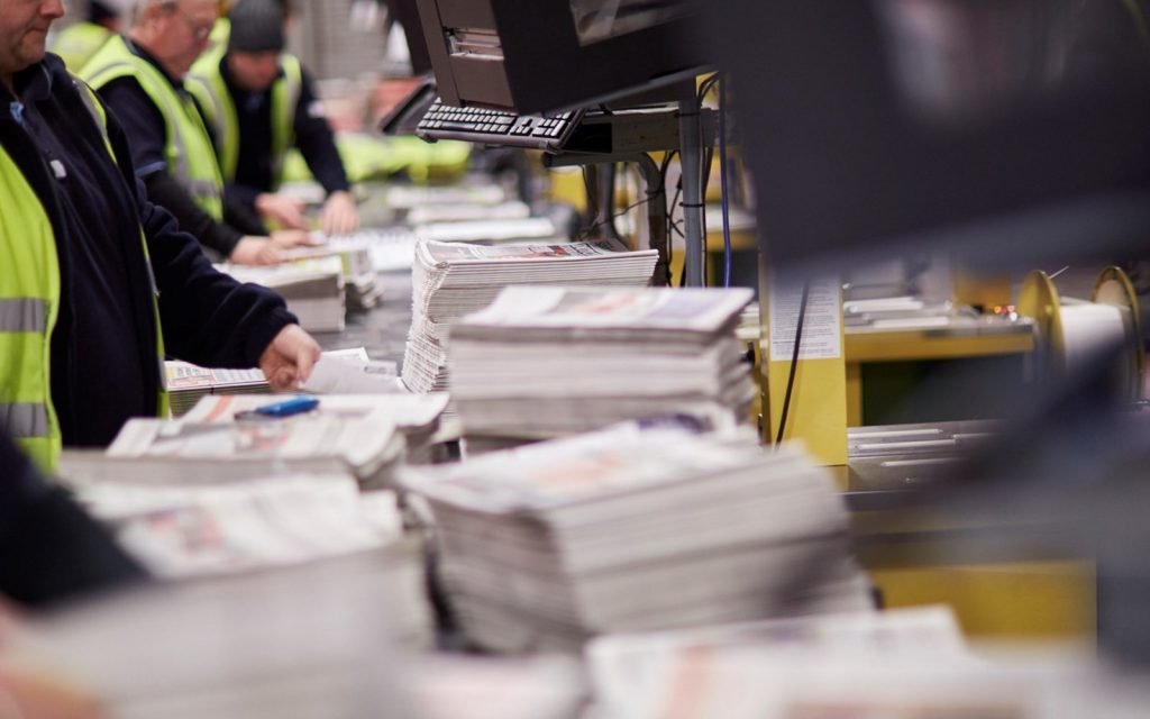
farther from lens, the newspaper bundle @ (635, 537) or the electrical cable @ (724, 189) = electrical cable
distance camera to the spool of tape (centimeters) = 349
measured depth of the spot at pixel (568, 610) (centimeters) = 240
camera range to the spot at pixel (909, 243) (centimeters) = 248
